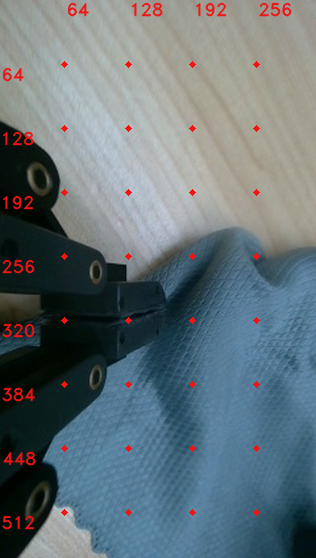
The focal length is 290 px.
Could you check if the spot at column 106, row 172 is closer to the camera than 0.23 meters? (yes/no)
Yes

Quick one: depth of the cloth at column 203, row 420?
0.101 meters

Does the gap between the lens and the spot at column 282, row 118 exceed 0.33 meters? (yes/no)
No

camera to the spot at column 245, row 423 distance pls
0.128 meters

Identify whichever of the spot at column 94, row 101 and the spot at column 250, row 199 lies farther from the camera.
The spot at column 250, row 199

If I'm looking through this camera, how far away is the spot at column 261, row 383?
0.130 meters

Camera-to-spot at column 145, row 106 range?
0.118 meters

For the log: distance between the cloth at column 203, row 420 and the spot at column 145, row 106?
0.125 meters

